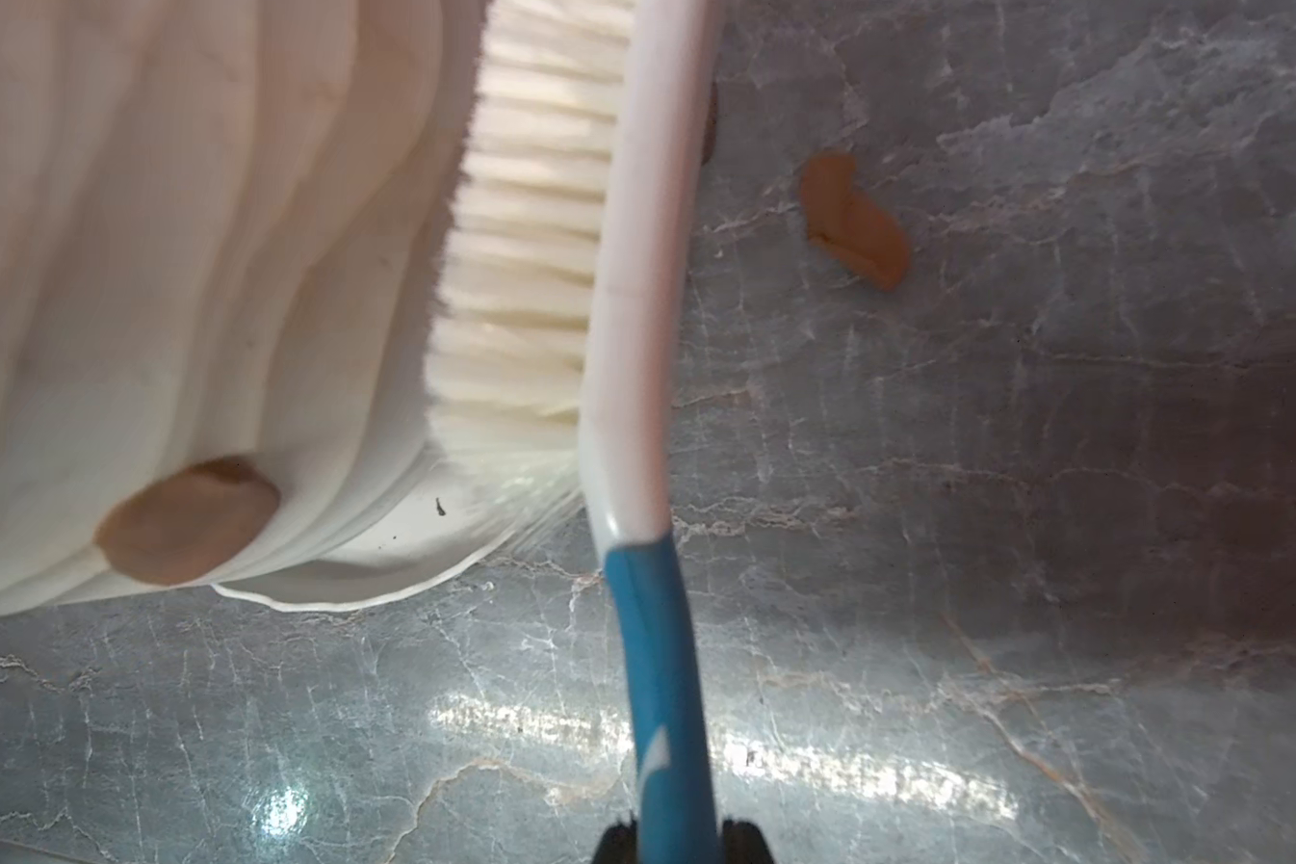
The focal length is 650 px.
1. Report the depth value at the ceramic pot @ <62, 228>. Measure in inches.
approximately 3.0 in
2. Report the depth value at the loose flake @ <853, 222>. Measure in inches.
approximately 7.6 in
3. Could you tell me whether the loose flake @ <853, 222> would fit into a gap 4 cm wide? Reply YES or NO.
YES
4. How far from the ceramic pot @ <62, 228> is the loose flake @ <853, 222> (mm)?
approximately 177 mm
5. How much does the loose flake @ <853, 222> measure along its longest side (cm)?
approximately 4.5 cm
